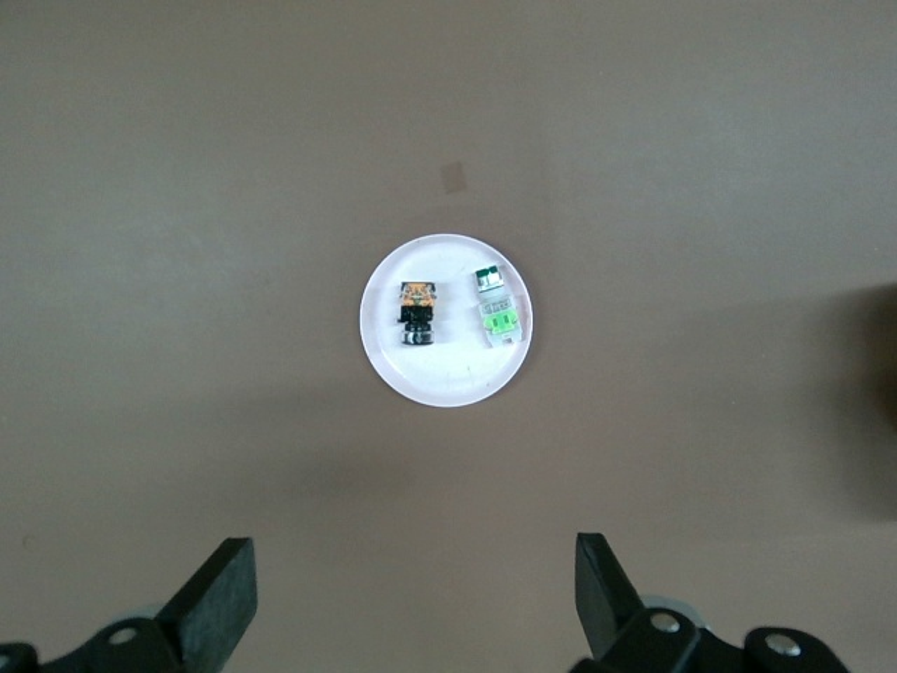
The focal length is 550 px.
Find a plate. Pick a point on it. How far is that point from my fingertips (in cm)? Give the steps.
Where the fingertips would meet: pixel (418, 547), depth ≈ 16.4 cm
Plate: pixel (459, 370), depth ≈ 59.9 cm
Forward = object depth − fingertip depth = 59.9 − 16.4 = 43.5 cm
Right of the fingertips ≈ 1.7 cm
Down from the fingertips ≈ -3.1 cm
Total distance = √(forward² + right² + down²) = √(43.5² + 1.7² + (-3.1)²) = 43.6 cm
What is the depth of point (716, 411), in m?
0.580
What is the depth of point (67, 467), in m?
0.657
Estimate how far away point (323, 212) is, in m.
0.590
